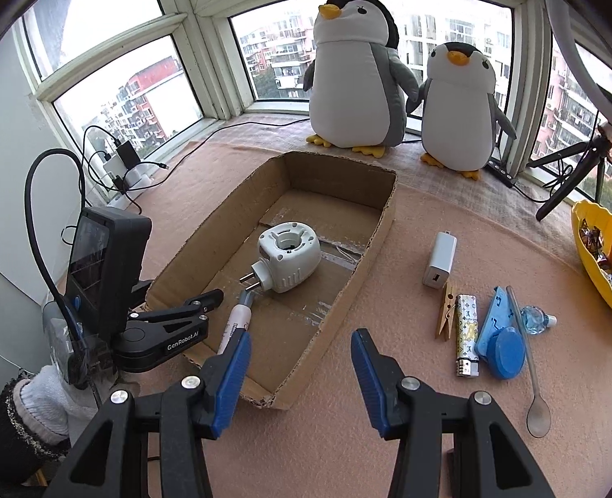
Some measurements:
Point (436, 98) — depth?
28.8 cm
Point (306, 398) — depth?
19.1 cm
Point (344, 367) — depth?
20.4 cm
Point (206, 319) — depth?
19.0 cm
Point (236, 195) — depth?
29.0 cm
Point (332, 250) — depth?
28.0 cm
